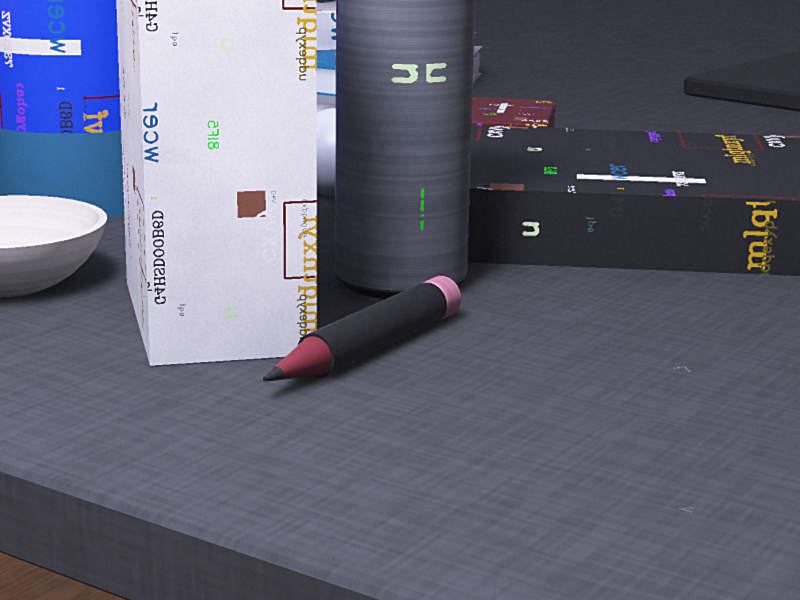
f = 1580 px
Judge whether the spot at (757, 434) lies more than 50 in away from the camera.
no

Does the spot at (552, 137) fall at a range of less than 10 in from the camera?
no

depth from camera for the marker at (369, 330)
Use inches.
I'd say 21.4 in.

